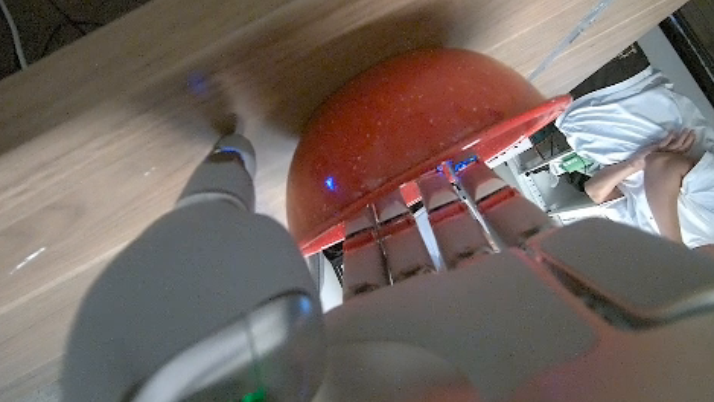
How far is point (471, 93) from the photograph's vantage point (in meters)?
0.116

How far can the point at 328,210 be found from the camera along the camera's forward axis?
11.8cm

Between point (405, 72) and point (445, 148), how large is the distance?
0.039m

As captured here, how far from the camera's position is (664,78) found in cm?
120.5

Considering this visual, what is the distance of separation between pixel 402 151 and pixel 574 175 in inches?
95.08

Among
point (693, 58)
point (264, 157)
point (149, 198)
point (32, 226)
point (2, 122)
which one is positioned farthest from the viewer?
point (693, 58)

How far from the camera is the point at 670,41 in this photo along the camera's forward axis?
1.603 m

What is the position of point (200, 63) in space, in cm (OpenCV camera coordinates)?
(-4.8, -3.9, 10.0)

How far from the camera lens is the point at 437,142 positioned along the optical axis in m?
0.110

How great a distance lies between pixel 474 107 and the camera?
0.114m

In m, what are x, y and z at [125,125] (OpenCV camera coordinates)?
(-0.077, -0.023, 0.109)

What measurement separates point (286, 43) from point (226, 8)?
20 mm

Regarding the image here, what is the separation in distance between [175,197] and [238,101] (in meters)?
0.081

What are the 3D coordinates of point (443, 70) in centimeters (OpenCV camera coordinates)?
(3.2, -4.4, 12.3)

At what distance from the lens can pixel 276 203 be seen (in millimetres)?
296

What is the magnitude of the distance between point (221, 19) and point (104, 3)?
43.38 inches

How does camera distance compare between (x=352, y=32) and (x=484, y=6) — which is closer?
(x=352, y=32)

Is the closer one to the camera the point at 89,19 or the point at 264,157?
the point at 264,157

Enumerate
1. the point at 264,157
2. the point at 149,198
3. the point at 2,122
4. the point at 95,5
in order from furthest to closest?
the point at 95,5 > the point at 264,157 > the point at 149,198 > the point at 2,122

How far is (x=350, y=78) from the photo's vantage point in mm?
154

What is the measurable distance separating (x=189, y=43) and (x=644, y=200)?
1682 mm

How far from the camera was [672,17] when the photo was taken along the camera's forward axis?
153.3 centimetres
